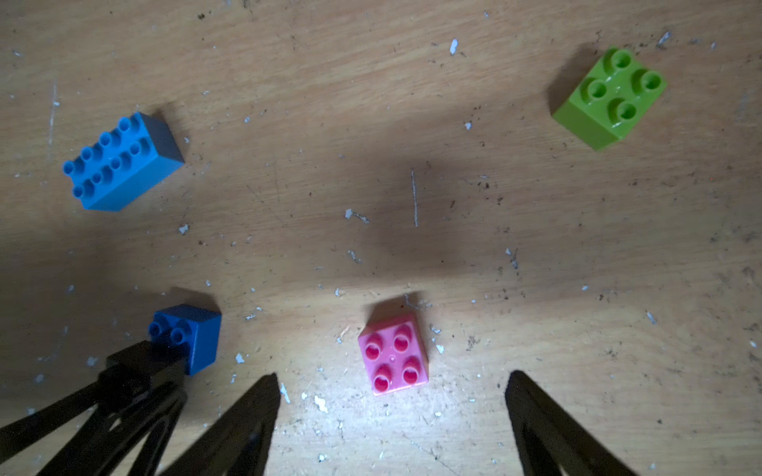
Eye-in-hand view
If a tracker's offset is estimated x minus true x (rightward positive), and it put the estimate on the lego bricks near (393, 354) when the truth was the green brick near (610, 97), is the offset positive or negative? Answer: Negative.
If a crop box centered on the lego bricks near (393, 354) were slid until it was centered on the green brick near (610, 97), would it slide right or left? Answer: Right.
